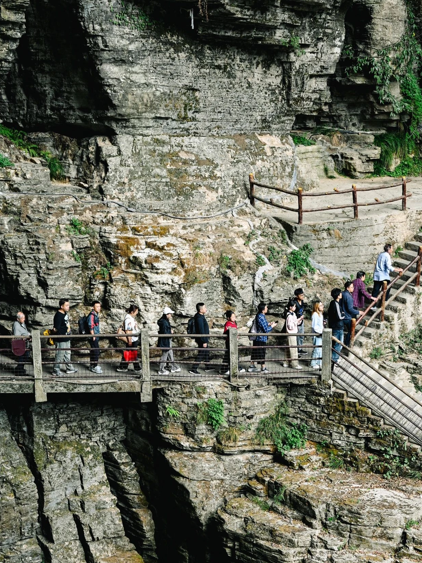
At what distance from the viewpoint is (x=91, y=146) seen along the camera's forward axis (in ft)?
62.4

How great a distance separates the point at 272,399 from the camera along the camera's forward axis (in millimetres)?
17406

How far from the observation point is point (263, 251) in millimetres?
19136

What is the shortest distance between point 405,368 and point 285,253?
3730mm

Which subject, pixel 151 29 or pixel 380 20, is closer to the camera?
pixel 151 29

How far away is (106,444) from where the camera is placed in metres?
18.7

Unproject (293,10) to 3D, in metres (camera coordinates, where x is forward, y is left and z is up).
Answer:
(19.22, -1.87, 6.17)

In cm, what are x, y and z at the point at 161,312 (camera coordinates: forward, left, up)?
(1839, 108, -68)

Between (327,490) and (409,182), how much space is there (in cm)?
1057

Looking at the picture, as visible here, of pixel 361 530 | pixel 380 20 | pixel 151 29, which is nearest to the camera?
pixel 361 530

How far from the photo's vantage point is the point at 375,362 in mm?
18742

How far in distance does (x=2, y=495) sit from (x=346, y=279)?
8.98 meters

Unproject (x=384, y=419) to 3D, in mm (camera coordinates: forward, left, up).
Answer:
(16525, -3401, -2690)

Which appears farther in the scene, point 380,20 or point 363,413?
point 380,20

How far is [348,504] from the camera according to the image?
51.0 feet

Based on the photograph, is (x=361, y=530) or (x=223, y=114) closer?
(x=361, y=530)

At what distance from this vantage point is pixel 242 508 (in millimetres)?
16630

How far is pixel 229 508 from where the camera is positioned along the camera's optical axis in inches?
659

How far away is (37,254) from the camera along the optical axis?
1782 cm

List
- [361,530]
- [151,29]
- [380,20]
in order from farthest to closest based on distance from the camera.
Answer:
[380,20] → [151,29] → [361,530]

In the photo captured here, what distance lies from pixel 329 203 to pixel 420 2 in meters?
7.25

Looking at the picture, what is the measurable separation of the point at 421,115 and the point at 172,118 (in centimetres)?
886

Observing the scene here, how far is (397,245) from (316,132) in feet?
16.2
